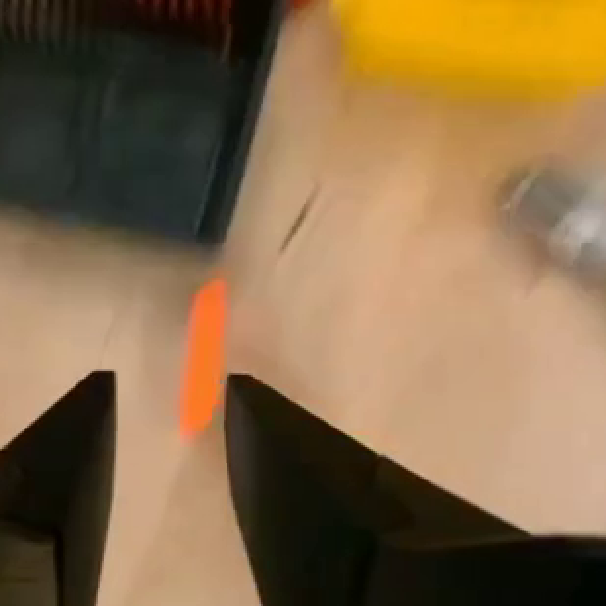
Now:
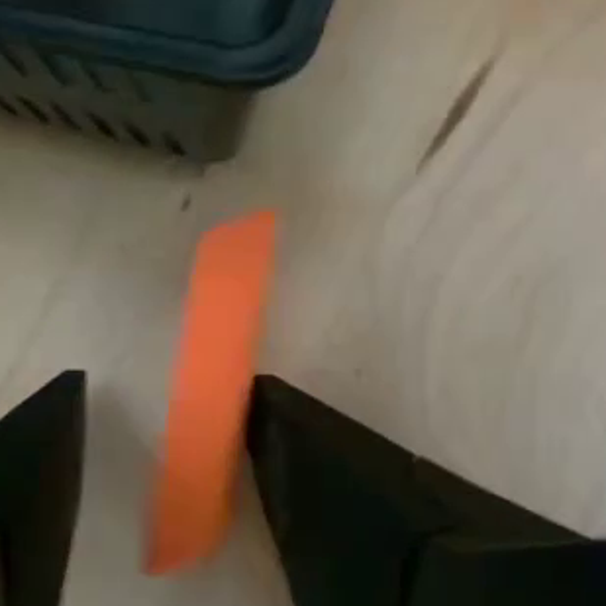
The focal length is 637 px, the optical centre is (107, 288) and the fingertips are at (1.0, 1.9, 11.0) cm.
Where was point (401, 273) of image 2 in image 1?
[279, 303]
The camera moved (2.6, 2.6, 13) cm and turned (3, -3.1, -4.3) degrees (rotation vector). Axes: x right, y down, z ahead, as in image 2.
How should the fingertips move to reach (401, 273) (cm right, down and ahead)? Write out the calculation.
Match in image 1: (279, 303)
Lens distortion: small
Without the rotation = (279, 303) rotated by (-3, 3.1, 4.3) degrees = (314, 351)
Shift in x = 314 - 401 = -87 px
Pixels from centre = 314 - 107 = 207 px
Depth = (focal length · move right - pixels from centre · move ahead) / shift = (637 · 2.6 - 207 · 13) / (-87) = (1656.2 - 2691) / (-87) = -1034.8 / (-87) = 11.9 cm
Right of the camera = (x - centre x) · depth / focal length = (401 - 107) · 11.9 / 637 = 5.5 cm
Down from the camera = (y - centre y) · depth / focal length = (273 - 288) · 11.9 / 637 = -0.3 cm
Offset = (right, down, depth) - fingertips = (5.5, -0.3, 11.9) - (1.0, 1.9, 11.0) = (4.5, -2.2, 0.9) cm
Between the fingers? no
